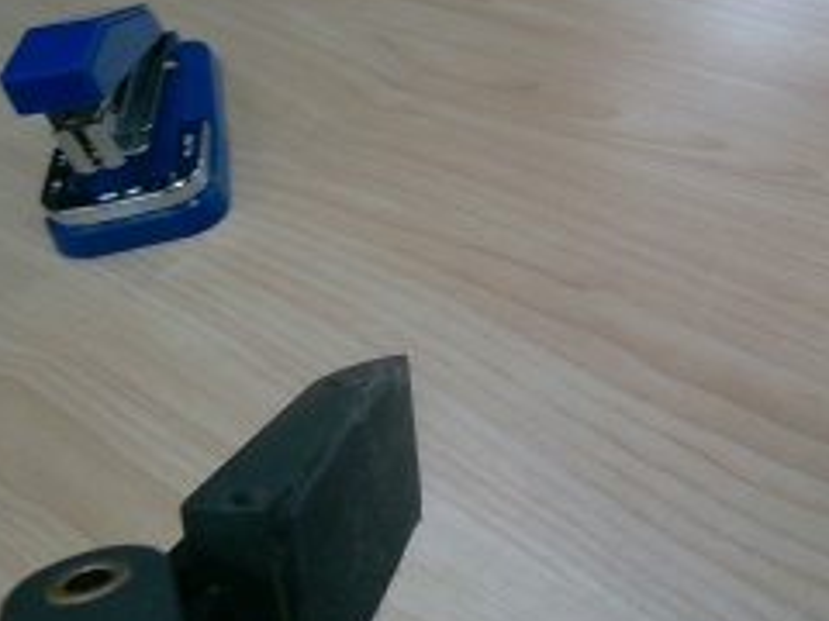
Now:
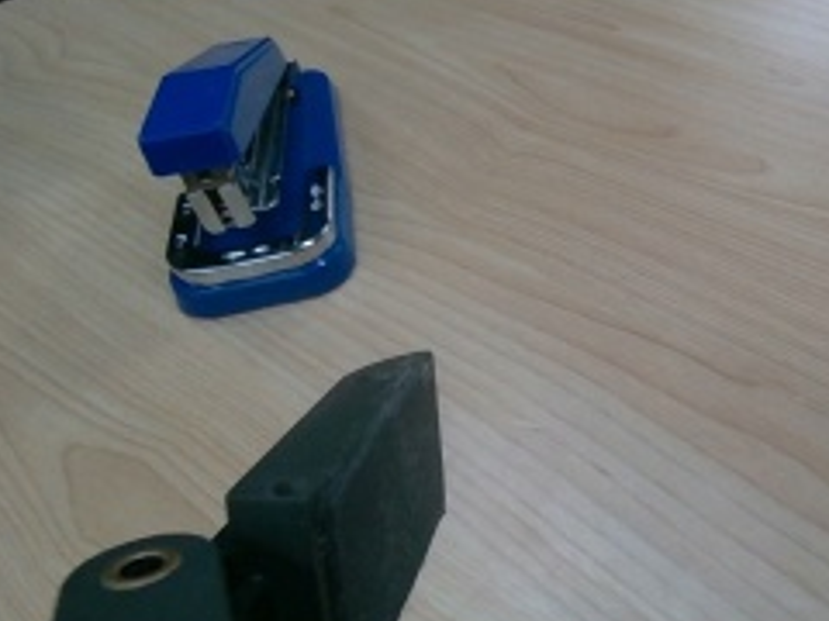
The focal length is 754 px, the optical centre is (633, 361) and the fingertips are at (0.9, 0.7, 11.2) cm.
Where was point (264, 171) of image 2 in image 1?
[136, 120]
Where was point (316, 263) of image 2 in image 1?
[187, 204]
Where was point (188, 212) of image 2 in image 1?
[62, 163]
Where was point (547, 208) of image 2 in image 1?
[414, 154]
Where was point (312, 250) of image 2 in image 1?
[183, 191]
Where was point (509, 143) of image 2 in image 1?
[381, 100]
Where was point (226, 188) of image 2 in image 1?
[92, 129]
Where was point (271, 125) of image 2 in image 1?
[145, 83]
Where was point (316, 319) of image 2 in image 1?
[191, 254]
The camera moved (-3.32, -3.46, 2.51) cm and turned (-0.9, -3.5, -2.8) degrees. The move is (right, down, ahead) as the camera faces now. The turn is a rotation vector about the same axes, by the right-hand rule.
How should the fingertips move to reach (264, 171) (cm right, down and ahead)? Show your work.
Match in image 1: (136, 120)
Lens distortion: small
Corrected for the turn = (136, 120) rotated by (0.9, 3.5, 2.8) degrees = (209, 94)
Disparity in y = 94 - 171 = -77 px
Pixels from centre = 94 - 361 = -267 px
Depth = (focal length * move down - pixels from centre * move ahead) / disparity = (754 * (-3.46) - (-267) * 2.51) / (-77) = (-2608.84 - (-670.17)) / (-77) = -1938.67 / (-77) = 25.2 cm
Right of the camera ≈ -12.5 cm
Down from the camera ≈ -6.4 cm
From the fingertips = (right, down, depth) - fingertips = (-12.5, -6.4, 25.2) - (0.9, 0.7, 11.2) = (-13.4, -7.1, 14.0) cm
Would closing now pinch that exact spot? no
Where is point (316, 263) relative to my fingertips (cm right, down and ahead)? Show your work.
Match in image 1: (187, 204)
Lens distortion: small
Corrected for the turn = (187, 204) rotated by (0.9, 3.5, 2.8) degrees = (254, 177)
Disparity in y = 177 - 263 = -86 px
Pixels from centre = 177 - 361 = -184 px
Depth = (focal length * move down - pixels from centre * move ahead) / disparity = (754 * (-3.46) - (-184) * 2.51) / (-86) = (-2608.84 - (-461.84)) / (-86) = -2147 / (-86) = 25.0 cm
Right of the camera = (x - centre x) * depth / focal length = (316 - 633) * 25.0 / 754 = -10.5 cm
Down from the camera = (y - centre y) * depth / focal length = (263 - 361) * 25.0 / 754 = -3.2 cm
From the fingertips = (right, down, depth) - fingertips = (-10.5, -3.2, 25.0) - (0.9, 0.7, 11.2) = (-11.4, -3.9, 13.8) cm
Would closing now pinch that exact spot? no
